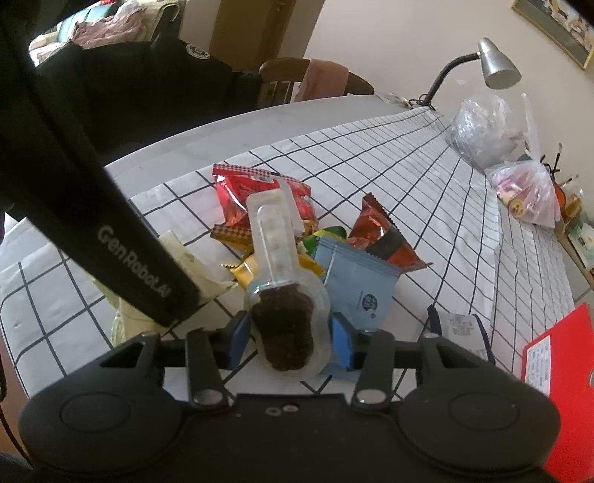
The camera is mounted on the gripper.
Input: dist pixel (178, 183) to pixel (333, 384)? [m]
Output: 0.218m
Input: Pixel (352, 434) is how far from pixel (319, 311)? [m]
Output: 0.092m
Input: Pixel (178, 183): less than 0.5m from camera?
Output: yes
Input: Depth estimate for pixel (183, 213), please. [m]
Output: 0.221m
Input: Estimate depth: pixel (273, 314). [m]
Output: 0.137m
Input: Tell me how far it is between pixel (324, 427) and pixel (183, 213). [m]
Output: 0.211m
